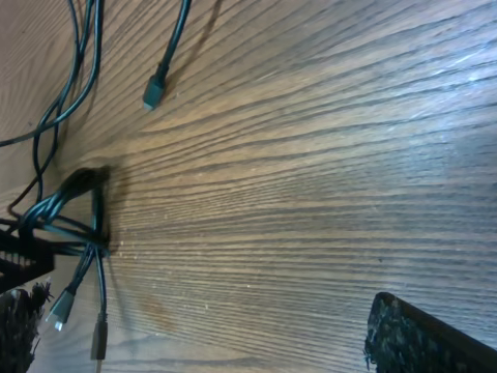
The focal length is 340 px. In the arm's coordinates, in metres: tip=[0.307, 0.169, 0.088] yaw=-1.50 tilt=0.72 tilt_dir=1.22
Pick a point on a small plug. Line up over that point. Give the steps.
Small plug: at (153, 93)
Going straight down, the gripper lands at: (330, 230)
Error right in the picture ≈ -0.126 m
Error up in the picture ≈ 0.075 m
Picture right, in the arm's axes = (cos(yaw), sin(yaw)) = (cos(-1.50), sin(-1.50)) = (0.071, -0.997)
Picture up, in the arm's axes = (-sin(yaw), cos(yaw)) = (0.997, 0.071)
Move = error right × picture right + error up × picture up = -0.126 × (0.071, -0.997) + 0.075 × (0.997, 0.071) = (0.066, 0.131) m
Goal = tip + move = (0.307, 0.169) + (0.066, 0.131) = (0.373, 0.300) m
Distance to move = √(0.066² + 0.131²) = 0.147 m
Lined up to begin with (within 0.02 m)? 0.147 ≥ 0.02, so no
